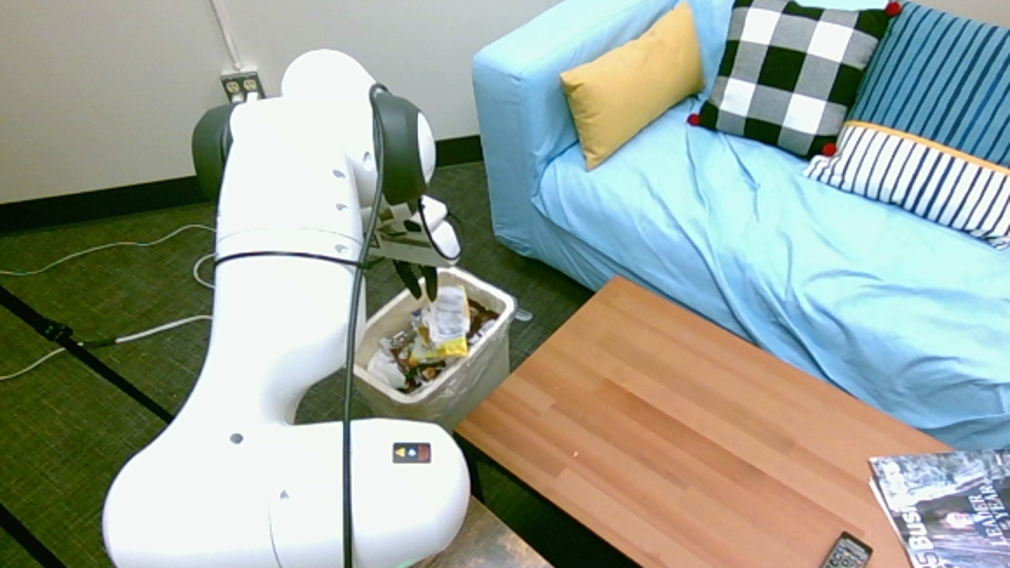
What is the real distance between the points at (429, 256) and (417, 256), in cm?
2.9
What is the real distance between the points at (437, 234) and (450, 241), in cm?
2.7
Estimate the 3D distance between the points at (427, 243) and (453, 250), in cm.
4.6
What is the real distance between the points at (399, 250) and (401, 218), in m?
0.176
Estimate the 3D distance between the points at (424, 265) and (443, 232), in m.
0.097
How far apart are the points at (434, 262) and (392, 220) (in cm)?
16.2
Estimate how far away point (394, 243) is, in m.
1.193
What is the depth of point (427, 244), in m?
1.157
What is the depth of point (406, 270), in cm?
124.1
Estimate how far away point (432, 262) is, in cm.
117.7
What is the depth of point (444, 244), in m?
1.139
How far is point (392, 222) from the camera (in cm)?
103.0
